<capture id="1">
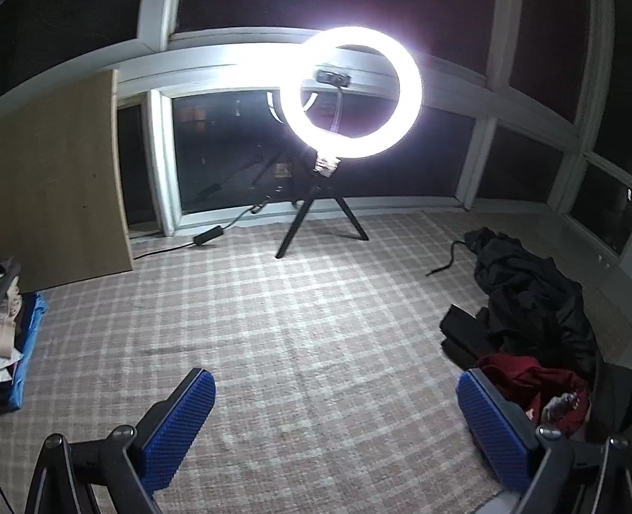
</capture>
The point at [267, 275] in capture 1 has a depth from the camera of 20.9 inches.
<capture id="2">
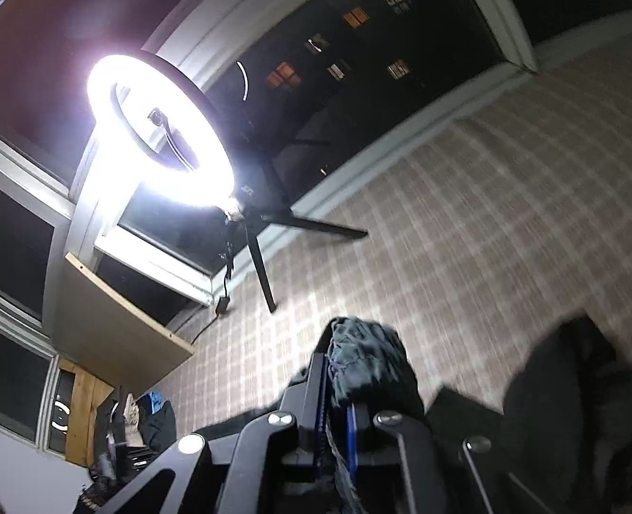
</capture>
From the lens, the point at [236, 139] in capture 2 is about 18.2 inches away.
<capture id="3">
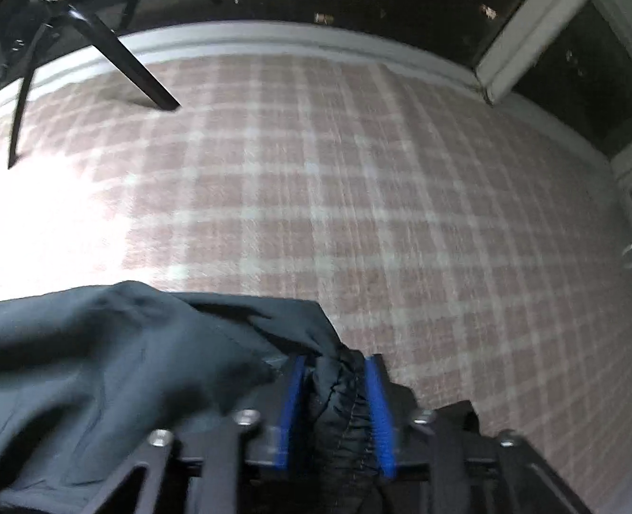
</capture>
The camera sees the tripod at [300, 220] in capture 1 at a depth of 22.6 inches.
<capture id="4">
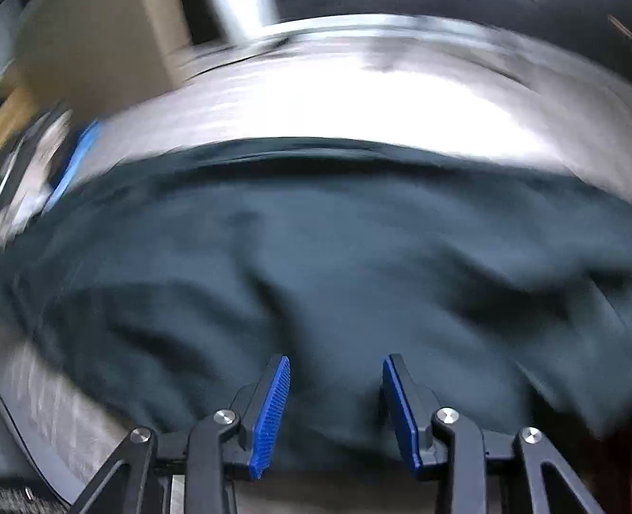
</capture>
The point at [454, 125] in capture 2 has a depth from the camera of 18.7 inches.
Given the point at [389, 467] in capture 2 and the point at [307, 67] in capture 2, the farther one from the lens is the point at [307, 67] in capture 2.
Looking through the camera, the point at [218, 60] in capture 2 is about 12.7 inches away.
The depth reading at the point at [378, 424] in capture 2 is 2.8 inches.
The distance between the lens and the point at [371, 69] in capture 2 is 16.5 inches.
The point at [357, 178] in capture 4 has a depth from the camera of 7.2 inches.
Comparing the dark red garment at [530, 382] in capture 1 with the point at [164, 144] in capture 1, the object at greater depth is the point at [164, 144] in capture 1.
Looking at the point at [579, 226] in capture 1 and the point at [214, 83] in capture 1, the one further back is the point at [579, 226] in capture 1.
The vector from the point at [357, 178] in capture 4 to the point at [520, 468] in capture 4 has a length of 6.9 inches.
